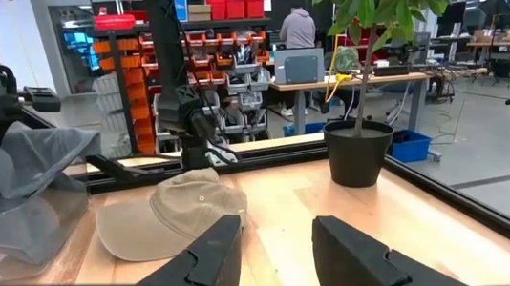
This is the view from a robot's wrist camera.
- Relative to the hand, does the grey hat at (26, 153) fall on the left or right?
- Confirmed: left.
- Robot, how far forward along the gripper's pointing direction is the grey hat at (26, 153) from your fingertips?
- That'd be 28.6 centimetres.
